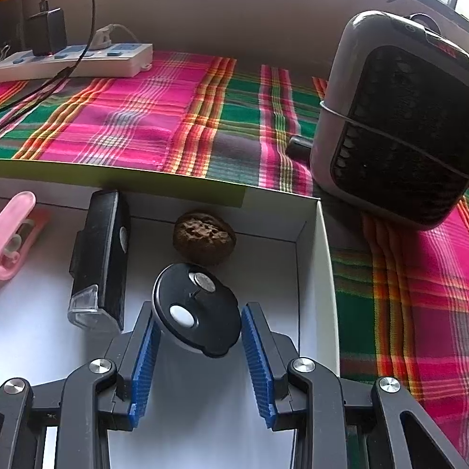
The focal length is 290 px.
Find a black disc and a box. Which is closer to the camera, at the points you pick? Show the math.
Black disc: pixel (212, 303), depth ≈ 11.5 cm
Box: pixel (201, 463), depth ≈ 9.0 cm
Comparison: 9.0 < 11.5
Answer: box
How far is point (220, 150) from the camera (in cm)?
20.9
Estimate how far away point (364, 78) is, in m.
0.120
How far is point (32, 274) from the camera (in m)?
0.137
